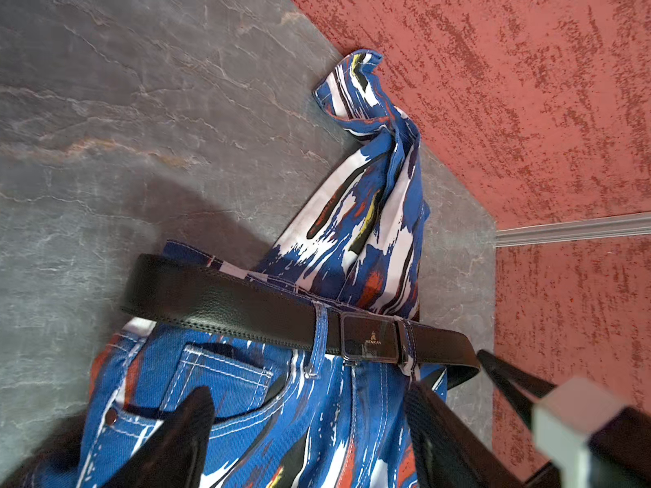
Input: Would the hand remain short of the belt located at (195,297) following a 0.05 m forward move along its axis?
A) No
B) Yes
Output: B
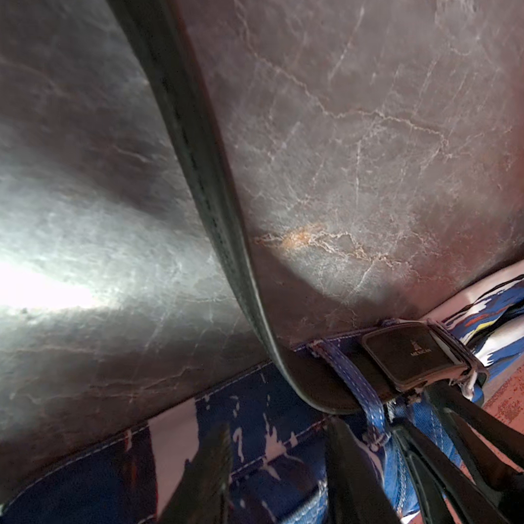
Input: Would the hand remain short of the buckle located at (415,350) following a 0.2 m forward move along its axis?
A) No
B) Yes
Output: A
